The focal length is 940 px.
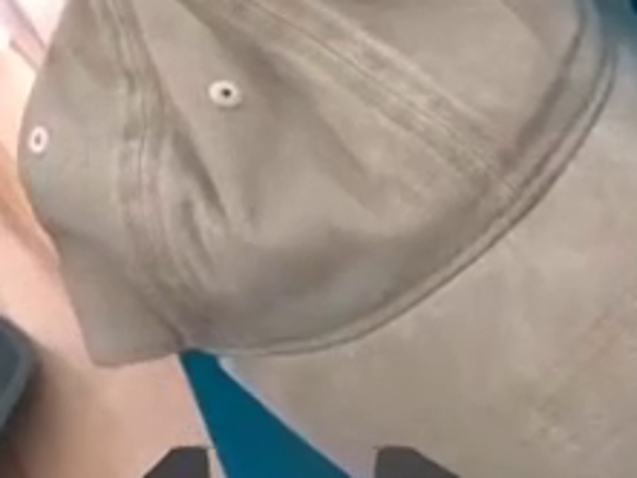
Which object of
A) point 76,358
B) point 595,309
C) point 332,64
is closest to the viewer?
point 595,309

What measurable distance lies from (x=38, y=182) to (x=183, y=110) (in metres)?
0.049

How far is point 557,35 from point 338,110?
2.22 inches

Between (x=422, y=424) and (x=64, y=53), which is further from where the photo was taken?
(x=64, y=53)

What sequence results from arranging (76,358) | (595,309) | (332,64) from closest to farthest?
1. (595,309)
2. (332,64)
3. (76,358)

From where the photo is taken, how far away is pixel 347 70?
0.811 feet

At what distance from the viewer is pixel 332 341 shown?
0.254 meters

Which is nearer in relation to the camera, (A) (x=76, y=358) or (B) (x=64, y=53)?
(B) (x=64, y=53)

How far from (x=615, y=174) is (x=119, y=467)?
244 millimetres

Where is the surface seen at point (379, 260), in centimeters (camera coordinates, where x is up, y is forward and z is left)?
(-0.6, 23.8, -1.4)

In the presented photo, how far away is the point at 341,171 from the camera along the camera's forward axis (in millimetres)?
239

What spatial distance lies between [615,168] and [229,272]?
0.097 metres

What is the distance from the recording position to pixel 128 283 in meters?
0.265

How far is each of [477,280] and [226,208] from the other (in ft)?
0.215

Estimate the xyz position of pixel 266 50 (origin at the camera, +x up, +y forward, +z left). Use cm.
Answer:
(5.0, 25.5, 1.5)

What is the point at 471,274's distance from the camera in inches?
9.24

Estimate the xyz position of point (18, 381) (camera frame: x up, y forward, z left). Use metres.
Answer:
(-0.064, 0.405, 0.135)

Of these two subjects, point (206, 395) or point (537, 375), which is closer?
point (537, 375)

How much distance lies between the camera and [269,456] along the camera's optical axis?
27.7cm

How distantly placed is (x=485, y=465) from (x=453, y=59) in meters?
0.101

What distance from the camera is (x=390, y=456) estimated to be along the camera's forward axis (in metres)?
0.103

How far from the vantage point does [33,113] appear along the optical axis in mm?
269

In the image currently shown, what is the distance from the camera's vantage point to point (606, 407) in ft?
0.702
